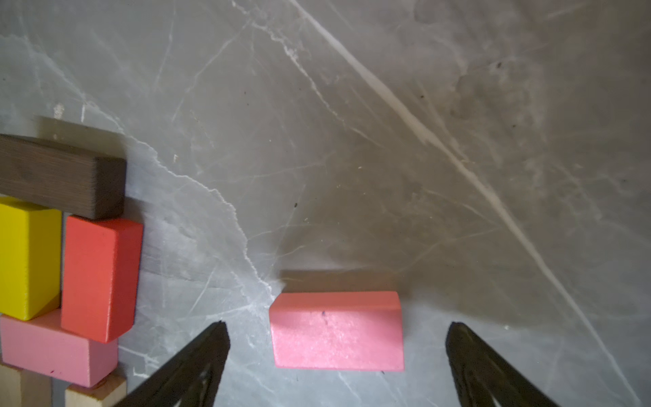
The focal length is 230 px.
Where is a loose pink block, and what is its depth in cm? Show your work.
Pixel: (336, 333)
Edge pixels: (271, 330), (402, 331)
Apparent span = sqrt((402 - 271)^2 + (331 - 330)^2) = 131 px
Real span: about 6.0 cm
Depth = focal length * real span / apparent span = 230 * 6.0 / 131 = 10.5 cm
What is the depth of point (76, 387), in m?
0.132
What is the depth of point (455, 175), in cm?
10.4
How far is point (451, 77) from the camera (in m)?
0.100
